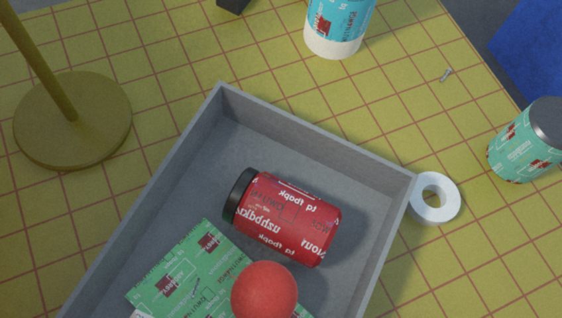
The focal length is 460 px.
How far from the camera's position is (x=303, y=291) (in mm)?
528

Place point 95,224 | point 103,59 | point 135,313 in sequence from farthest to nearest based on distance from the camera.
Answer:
point 103,59 → point 95,224 → point 135,313

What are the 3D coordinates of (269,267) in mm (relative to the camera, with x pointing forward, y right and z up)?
(464, -12, -110)

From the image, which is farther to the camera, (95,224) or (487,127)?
(487,127)

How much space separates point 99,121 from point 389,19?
45.3cm

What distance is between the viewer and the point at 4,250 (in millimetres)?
521

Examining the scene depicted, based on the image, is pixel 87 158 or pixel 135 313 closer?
pixel 135 313

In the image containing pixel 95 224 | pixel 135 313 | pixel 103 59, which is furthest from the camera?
pixel 103 59

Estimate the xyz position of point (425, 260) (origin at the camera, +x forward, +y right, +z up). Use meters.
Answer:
(0.559, 0.177, -0.123)

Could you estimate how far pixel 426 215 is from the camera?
0.56 metres

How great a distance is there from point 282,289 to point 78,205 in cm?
27.4

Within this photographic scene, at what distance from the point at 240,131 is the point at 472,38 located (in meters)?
1.65

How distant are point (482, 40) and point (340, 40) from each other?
1.54 m

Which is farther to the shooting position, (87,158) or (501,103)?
(501,103)

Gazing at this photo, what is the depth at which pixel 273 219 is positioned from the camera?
48.7 cm

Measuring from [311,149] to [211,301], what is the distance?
21.7cm

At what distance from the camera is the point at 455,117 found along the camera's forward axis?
2.130 feet

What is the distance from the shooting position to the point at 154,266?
0.53m

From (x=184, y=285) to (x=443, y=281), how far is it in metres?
0.30

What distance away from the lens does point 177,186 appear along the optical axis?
0.57 m

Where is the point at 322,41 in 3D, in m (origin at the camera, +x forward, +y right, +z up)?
(0.644, 0.058, 0.165)

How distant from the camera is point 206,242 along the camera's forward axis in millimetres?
531

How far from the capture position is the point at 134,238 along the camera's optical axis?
512 mm
